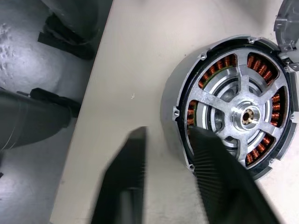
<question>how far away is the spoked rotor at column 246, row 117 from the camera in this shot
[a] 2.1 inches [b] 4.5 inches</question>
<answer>[b] 4.5 inches</answer>
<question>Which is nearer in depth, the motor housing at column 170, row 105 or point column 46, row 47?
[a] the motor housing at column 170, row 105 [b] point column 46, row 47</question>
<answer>[a] the motor housing at column 170, row 105</answer>
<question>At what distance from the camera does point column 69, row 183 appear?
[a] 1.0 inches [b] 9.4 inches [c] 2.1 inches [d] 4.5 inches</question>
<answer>[d] 4.5 inches</answer>
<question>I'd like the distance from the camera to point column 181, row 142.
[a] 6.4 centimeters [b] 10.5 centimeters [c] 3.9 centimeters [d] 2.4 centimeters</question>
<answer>[b] 10.5 centimeters</answer>
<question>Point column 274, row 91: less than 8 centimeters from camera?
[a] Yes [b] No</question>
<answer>[b] No</answer>
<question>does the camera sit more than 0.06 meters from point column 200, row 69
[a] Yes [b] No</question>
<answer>[a] Yes</answer>
